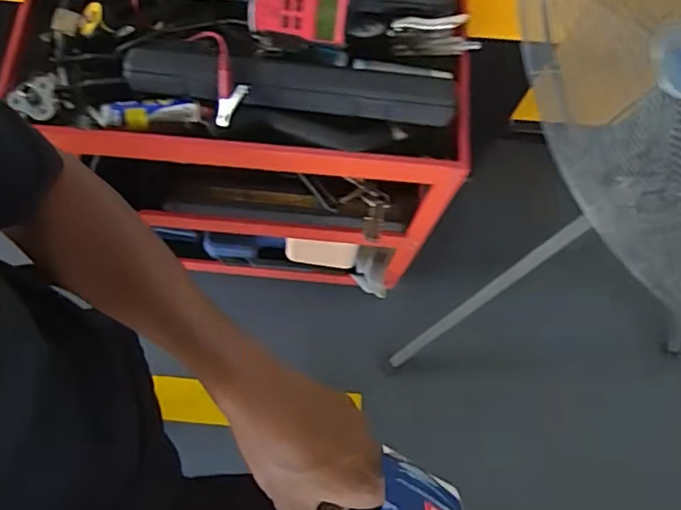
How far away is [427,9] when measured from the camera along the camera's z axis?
89.8 cm

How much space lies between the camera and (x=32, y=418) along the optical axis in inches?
13.26

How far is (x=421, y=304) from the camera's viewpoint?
61.53 inches

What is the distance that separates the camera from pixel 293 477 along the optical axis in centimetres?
37.9

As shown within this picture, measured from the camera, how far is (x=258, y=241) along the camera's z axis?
1403mm

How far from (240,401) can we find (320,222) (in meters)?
0.806

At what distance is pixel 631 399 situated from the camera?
1697 mm

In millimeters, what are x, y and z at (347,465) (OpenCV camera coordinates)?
(4, 140, 398)

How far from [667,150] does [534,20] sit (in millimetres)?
328

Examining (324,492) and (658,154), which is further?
(658,154)

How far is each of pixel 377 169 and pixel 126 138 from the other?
37.7 centimetres

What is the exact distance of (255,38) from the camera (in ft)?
3.008

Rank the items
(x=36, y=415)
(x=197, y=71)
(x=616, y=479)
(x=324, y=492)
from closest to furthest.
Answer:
(x=36, y=415) < (x=324, y=492) < (x=197, y=71) < (x=616, y=479)

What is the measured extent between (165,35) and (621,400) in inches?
59.39

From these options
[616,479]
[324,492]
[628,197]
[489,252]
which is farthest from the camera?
[616,479]

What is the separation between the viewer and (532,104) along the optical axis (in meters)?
1.603

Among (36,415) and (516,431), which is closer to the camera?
(36,415)

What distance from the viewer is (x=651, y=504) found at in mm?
1659

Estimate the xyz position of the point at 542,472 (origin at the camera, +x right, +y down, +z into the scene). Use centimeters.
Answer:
(59.5, 64.3, 180.7)

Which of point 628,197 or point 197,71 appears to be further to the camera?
point 628,197

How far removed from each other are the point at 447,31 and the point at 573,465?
137.2 cm

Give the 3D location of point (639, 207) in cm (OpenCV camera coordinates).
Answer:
(47.6, -7.7, 98.6)

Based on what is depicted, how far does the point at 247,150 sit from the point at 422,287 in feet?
2.711
